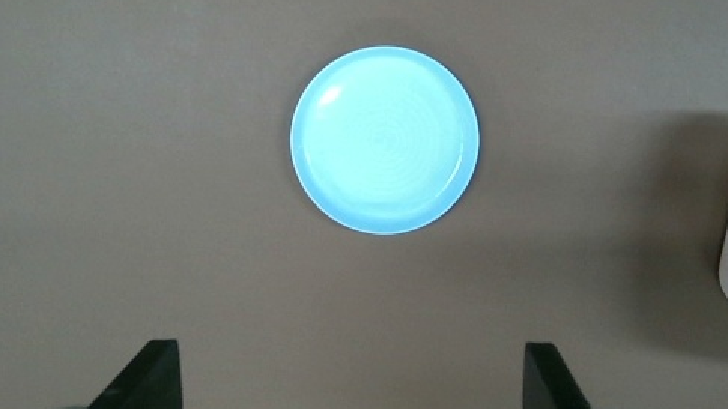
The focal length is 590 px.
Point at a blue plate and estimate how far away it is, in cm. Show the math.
Pixel: (385, 137)
Endpoints: (291, 140), (479, 140)
Apparent span = 479 - 291 = 188 px
Real span ≈ 18.7 cm
Distance from the camera = focal length * real span / apparent span = 590 * 18.7 / 188 = 58.7 cm
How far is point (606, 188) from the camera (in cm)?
60.4
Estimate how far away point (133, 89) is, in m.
0.59
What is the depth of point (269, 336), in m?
0.61
